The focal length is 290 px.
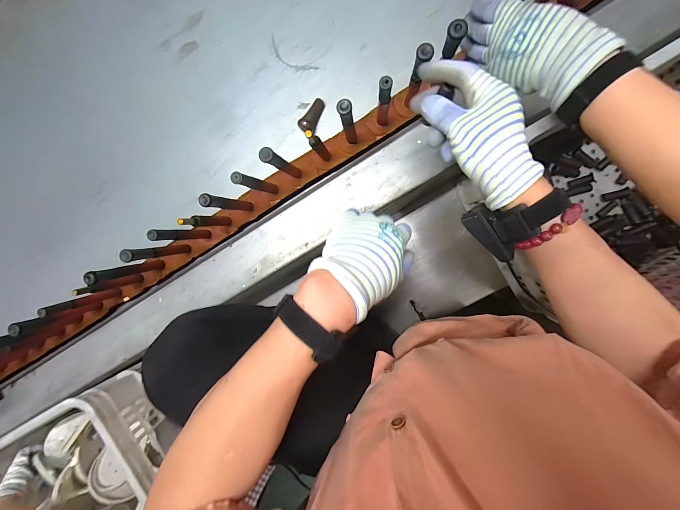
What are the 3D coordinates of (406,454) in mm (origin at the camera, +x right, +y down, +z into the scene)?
(47, 139, 203)

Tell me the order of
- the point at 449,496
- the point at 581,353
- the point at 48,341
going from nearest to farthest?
the point at 449,496 < the point at 581,353 < the point at 48,341

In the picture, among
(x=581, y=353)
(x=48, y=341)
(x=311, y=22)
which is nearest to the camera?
(x=581, y=353)

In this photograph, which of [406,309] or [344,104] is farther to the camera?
[406,309]

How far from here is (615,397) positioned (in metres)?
0.198

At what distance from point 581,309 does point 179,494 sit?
0.385 metres

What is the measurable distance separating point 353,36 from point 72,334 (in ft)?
2.554

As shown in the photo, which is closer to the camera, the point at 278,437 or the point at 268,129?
the point at 278,437

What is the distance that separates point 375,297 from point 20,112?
107.3 centimetres

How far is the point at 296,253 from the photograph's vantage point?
0.540m

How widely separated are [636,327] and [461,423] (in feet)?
0.611

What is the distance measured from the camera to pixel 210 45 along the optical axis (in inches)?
21.01

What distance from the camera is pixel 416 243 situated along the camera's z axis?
0.687 meters

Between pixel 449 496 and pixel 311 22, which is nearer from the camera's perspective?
pixel 449 496

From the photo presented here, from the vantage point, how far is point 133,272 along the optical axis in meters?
0.530

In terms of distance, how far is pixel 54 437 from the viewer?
60.9 centimetres

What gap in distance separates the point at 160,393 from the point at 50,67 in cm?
90.9

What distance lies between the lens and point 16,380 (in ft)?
2.087

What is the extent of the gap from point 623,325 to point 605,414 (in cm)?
11.5

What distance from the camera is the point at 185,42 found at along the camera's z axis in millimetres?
534

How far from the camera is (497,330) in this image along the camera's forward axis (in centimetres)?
41.7

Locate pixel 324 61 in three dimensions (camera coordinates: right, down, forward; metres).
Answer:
(-0.026, -0.336, 0.508)

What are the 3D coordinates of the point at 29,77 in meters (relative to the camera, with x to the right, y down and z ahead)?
(-0.750, -0.430, 0.706)
